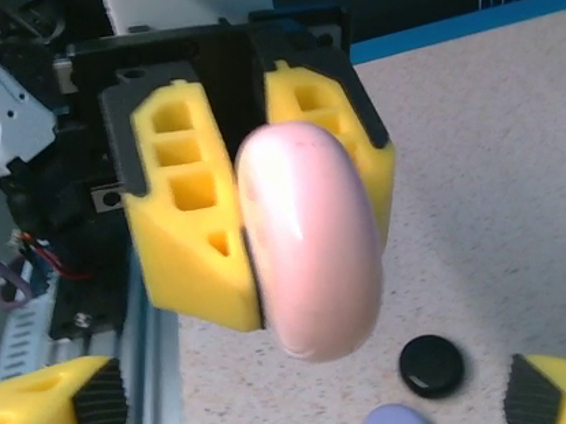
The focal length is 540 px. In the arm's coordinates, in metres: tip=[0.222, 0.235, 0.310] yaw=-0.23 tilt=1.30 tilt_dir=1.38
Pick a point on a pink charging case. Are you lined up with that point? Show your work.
Pink charging case: at (306, 207)
Spot straight below the gripper: below the picture
Gap right in the picture ≈ 0.003 m
Gap up in the picture ≈ 0.019 m
Picture right, in the arm's axes = (cos(yaw), sin(yaw)) = (cos(-0.23), sin(-0.23)) = (0.974, -0.228)
Picture up, in the arm's axes = (-sin(yaw), cos(yaw)) = (0.228, 0.974)
Move = gap right × picture right + gap up × picture up = 0.003 × (0.974, -0.228) + 0.019 × (0.228, 0.974) = (0.007, 0.018) m
Goal = tip + move = (0.222, 0.235) + (0.007, 0.018) = (0.229, 0.253) m
Distance to move = √(0.007² + 0.018²) = 0.019 m
Lined up (within 0.02 m)? 0.019 < 0.02, so yes
